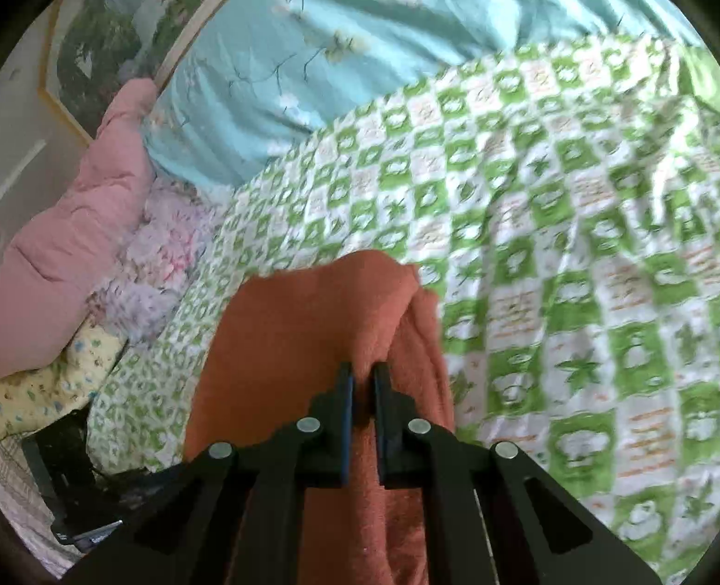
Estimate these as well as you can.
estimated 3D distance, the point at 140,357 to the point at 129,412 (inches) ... 6.0
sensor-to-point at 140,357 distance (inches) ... 20.4
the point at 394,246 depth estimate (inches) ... 10.9
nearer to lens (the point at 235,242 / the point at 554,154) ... point at 554,154
